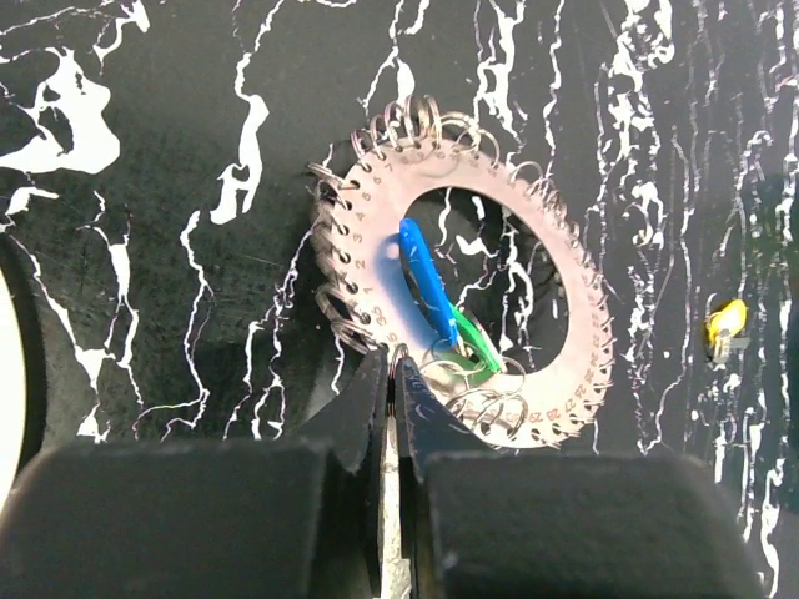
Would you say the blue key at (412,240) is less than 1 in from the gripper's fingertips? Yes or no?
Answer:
no
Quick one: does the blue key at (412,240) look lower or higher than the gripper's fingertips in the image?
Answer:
higher
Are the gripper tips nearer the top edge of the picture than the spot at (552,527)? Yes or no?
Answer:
yes
